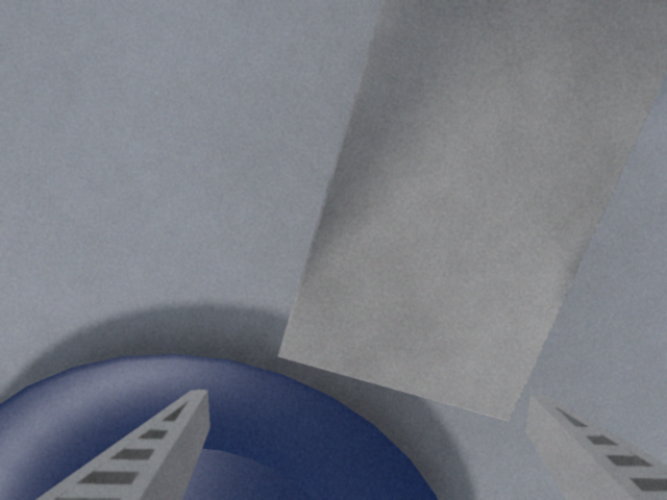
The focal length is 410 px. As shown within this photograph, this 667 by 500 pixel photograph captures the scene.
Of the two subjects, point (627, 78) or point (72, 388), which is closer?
point (627, 78)

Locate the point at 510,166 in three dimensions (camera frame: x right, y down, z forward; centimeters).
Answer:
(4.8, -2.3, 11.2)

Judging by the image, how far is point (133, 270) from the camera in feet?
0.586

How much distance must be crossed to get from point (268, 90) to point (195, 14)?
38mm

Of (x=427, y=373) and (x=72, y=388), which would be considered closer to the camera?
(x=427, y=373)

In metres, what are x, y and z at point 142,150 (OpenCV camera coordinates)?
(-0.078, -0.040, 0.167)

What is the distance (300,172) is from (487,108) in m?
0.080

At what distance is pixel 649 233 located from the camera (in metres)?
0.170

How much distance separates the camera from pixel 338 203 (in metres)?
0.115

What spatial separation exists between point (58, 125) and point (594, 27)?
18.7 cm

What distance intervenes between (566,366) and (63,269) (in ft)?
0.744

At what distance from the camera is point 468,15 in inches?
4.08

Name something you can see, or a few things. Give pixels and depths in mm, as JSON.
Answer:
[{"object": "box", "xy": [471, 190], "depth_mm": 113}]

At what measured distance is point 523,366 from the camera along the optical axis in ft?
0.410

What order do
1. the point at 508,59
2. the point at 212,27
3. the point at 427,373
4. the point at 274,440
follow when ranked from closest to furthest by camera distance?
1. the point at 508,59
2. the point at 427,373
3. the point at 212,27
4. the point at 274,440

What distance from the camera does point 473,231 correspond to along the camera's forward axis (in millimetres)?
116

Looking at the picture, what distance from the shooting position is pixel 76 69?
160 millimetres

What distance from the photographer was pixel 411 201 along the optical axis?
11.4 cm
